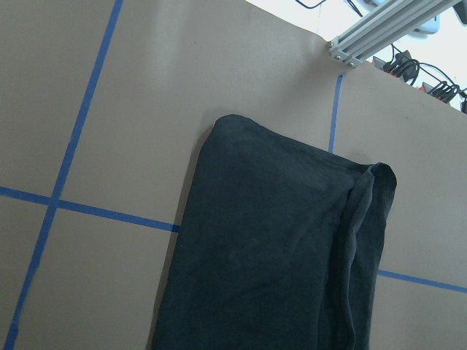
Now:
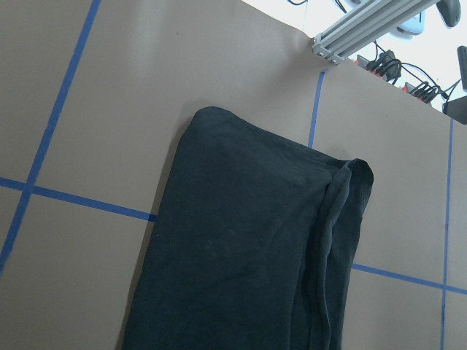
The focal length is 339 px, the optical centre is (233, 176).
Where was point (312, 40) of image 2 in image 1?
[329, 44]
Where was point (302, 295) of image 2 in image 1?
[328, 304]
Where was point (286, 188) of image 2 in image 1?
[308, 195]
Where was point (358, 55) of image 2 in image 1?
[374, 57]
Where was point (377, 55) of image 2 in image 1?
[393, 56]
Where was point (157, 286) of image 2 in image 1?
[182, 297]
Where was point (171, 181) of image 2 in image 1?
[194, 191]
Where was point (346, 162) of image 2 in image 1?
[368, 167]
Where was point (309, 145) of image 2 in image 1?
[330, 150]
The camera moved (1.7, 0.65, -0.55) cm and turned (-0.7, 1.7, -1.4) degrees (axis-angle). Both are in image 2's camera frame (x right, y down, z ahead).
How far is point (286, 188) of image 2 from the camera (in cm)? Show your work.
Match in image 1: (308, 195)
Lens distortion: small
With the camera's turn undone = (308, 195) rotated by (0.7, -1.7, 1.4) degrees = (297, 192)
Parallax in x = 297 - 286 = 11 px
Pixels from centre = 297 - 233 = 64 px
Depth = (focal length * move right - pixels from centre * move ahead) / parallax = (339 * 1.7 - 64 * (-0.55)) / 11 = (576.3 - (-35.2)) / 11 = 611.5 / 11 = 55.6 cm
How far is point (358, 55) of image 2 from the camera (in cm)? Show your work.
Match in image 1: (374, 57)
Lens distortion: small
With the camera's turn undone = (374, 57) rotated by (0.7, -1.7, 1.4) degrees = (366, 57)
Parallax in x = 366 - 358 = 8 px, too small to triangulate
Depth by eye ~ 84.1 cm
